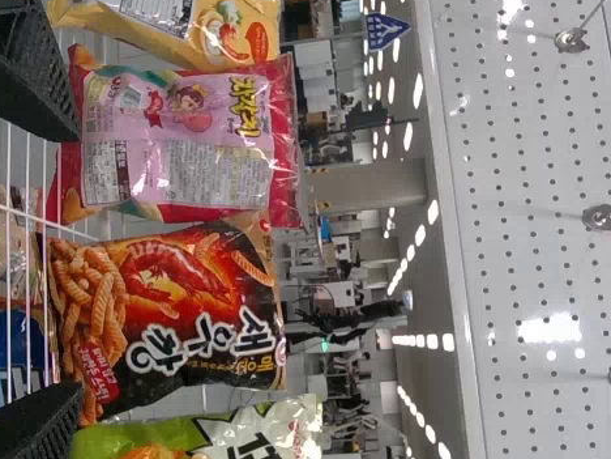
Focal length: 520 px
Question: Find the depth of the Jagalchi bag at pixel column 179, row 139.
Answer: 470 millimeters.

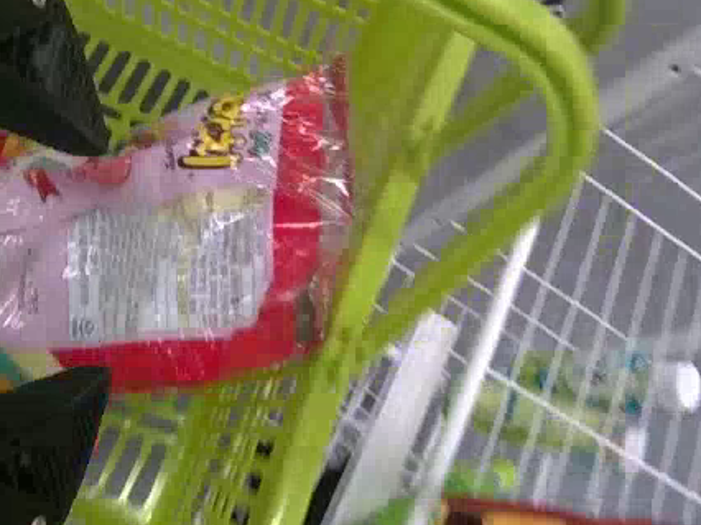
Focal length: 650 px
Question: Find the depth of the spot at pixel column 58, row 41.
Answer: 141 millimeters.

